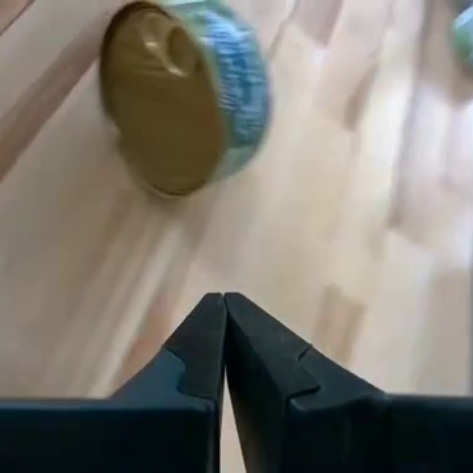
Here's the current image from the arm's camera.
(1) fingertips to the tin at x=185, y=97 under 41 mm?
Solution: no
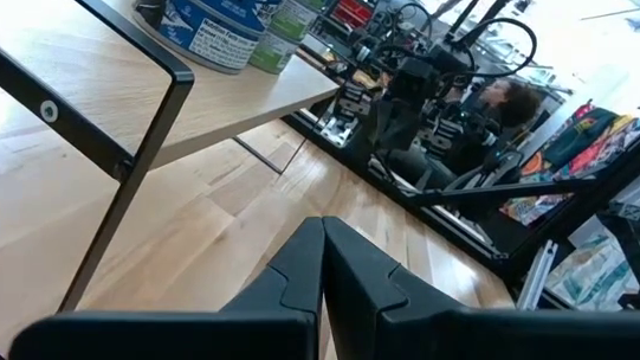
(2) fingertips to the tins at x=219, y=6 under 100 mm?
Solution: no
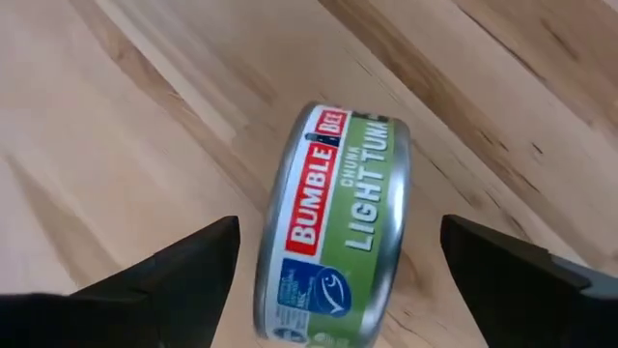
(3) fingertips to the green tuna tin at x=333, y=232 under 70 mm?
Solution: yes
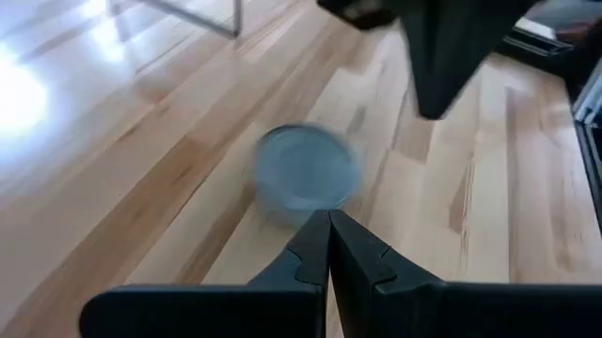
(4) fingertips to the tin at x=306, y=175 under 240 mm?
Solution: yes
